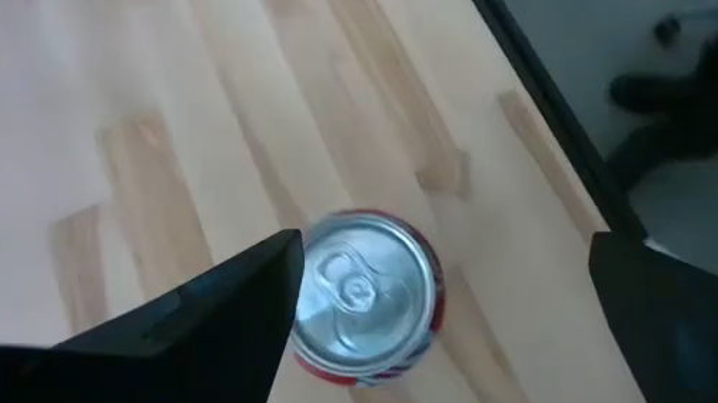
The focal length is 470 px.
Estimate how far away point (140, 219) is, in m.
0.284
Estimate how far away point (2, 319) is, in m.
0.264
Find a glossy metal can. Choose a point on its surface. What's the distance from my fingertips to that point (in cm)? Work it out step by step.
Where the fingertips would meet: at (448, 251), depth ≈ 11.0 cm
Glossy metal can: at (368, 322), depth ≈ 15.7 cm
Forward = object depth - fingertip depth = 15.7 - 11.0 = 4.7 cm
Right of the fingertips ≈ -2.3 cm
Down from the fingertips ≈ 3.2 cm
Distance = √(forward² + right² + down²) = √(4.7² + (-2.3)² + 3.2²) = 6.1 cm
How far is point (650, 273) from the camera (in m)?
0.084
